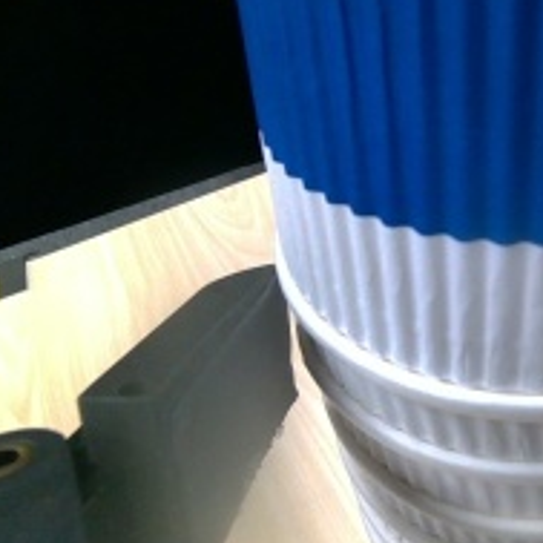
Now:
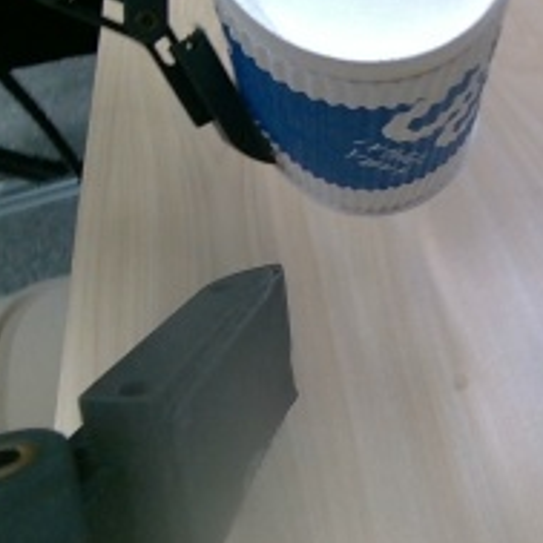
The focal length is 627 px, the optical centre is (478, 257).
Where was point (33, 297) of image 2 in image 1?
out of view
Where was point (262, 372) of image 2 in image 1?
on the gripper
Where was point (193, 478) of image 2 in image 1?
on the gripper
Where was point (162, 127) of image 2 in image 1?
out of view
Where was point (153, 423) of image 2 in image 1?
on the gripper
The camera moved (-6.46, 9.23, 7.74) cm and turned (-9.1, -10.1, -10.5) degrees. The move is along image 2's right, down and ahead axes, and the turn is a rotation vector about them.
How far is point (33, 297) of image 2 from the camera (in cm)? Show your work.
Same point in image 1: out of view, so can't triangulate
Depth ≈ 35.9 cm
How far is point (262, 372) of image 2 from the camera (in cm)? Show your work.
Same point in image 1: it moves with the camera, so can't triangulate
Depth ≈ 8.4 cm
